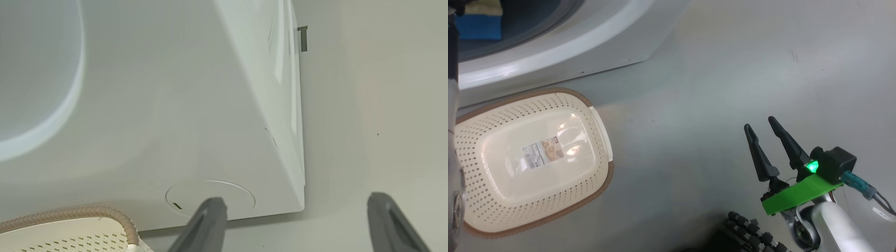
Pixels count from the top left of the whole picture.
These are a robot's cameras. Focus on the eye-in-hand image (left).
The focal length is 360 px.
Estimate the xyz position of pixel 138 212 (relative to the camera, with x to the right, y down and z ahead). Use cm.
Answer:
(-10.9, 11.3, 48.0)

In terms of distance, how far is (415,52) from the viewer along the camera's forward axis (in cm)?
58.1

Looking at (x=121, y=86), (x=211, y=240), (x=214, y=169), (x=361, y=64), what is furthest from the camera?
(x=361, y=64)

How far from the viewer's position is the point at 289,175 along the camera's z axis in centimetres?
38.7

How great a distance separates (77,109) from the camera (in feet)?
1.075

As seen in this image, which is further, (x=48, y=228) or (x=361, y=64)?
(x=361, y=64)

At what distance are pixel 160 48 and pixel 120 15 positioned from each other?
0.105 feet

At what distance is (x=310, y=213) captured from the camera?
18.55 inches

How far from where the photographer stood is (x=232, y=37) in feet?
0.844

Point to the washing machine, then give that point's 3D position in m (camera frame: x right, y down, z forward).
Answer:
(160,82), at (-0.047, -0.033, 0.293)

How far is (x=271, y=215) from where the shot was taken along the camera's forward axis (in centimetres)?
49.0

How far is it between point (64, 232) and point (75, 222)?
0.032 metres

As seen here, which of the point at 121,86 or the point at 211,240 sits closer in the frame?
the point at 211,240

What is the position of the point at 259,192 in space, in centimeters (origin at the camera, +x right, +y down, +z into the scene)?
(4.1, 7.9, 42.0)

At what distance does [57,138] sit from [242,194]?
0.642ft

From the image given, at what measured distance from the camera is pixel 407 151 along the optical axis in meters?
0.475

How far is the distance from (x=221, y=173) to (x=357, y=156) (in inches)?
8.85

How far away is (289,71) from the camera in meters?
0.499
